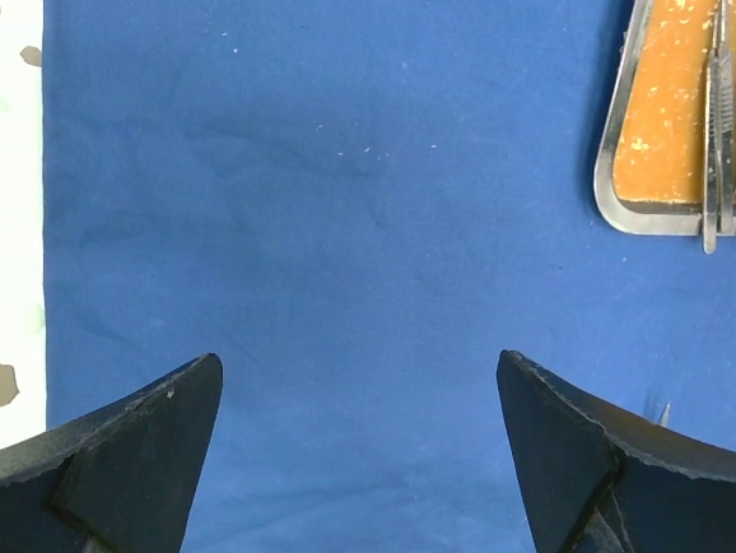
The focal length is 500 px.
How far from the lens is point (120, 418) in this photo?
9.6 cm

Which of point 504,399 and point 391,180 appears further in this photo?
point 391,180

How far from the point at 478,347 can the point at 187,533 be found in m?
0.179

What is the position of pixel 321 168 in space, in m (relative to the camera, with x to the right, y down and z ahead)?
(-0.020, -0.046, 0.213)

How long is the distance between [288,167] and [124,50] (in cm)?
7.1

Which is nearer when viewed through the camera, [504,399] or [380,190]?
[504,399]

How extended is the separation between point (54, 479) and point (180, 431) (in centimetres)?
4.5

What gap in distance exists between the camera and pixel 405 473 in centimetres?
28.3

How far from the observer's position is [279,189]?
211mm

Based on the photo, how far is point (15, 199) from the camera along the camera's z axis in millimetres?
191

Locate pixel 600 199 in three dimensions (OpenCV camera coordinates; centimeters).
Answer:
(11.9, -3.9, 24.8)

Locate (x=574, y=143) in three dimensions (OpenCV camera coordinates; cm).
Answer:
(10.4, -6.7, 24.3)

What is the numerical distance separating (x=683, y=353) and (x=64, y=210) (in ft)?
1.168

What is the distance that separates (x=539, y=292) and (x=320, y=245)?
0.125m

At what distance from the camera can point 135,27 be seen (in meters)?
0.178

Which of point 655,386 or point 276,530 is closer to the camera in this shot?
point 276,530

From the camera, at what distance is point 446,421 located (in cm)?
27.8

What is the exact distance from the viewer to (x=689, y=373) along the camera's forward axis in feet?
1.072

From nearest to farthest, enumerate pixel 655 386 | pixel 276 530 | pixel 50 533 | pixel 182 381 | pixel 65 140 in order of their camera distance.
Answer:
pixel 50 533 → pixel 182 381 → pixel 65 140 → pixel 276 530 → pixel 655 386

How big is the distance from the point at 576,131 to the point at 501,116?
0.144 ft

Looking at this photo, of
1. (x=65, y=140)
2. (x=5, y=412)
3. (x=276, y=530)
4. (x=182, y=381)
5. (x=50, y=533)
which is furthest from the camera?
(x=276, y=530)

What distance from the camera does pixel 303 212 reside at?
0.713ft

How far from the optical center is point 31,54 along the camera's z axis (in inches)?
6.95
